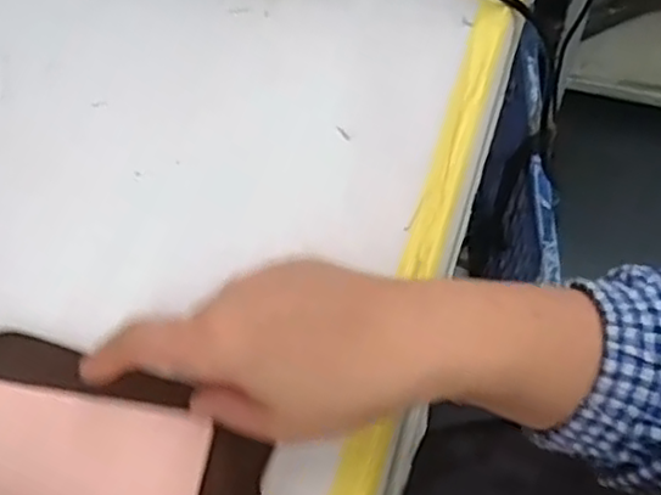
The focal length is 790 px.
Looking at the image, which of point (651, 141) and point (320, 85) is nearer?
point (320, 85)

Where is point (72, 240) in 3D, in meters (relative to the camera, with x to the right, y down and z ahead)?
(-0.141, -0.004, 0.446)

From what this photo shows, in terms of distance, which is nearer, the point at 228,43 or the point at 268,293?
the point at 268,293

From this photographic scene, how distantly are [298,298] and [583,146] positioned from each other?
1099mm

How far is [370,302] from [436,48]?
217 mm

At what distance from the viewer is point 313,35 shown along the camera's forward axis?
0.49 m

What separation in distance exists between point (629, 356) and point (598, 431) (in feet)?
0.12

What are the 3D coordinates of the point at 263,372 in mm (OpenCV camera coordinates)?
(-26, 50, 317)

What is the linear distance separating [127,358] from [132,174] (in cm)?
14.2

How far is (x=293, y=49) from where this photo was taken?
488mm

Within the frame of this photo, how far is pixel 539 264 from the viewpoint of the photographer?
817mm

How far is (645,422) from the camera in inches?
12.79

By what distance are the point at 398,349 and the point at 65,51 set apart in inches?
11.95

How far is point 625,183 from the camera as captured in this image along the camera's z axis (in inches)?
52.95

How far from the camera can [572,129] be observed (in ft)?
4.23

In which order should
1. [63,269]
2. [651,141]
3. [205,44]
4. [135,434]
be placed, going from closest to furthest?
[135,434] < [63,269] < [205,44] < [651,141]

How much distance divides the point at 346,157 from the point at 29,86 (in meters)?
0.19

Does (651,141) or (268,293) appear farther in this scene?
(651,141)

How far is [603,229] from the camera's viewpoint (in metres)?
1.41

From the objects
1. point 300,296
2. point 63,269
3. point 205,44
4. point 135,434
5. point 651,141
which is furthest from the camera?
point 651,141

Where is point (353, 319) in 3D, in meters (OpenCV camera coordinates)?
(0.009, 0.029, 0.316)

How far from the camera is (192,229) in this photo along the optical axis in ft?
1.46

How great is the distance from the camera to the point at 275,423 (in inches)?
12.88
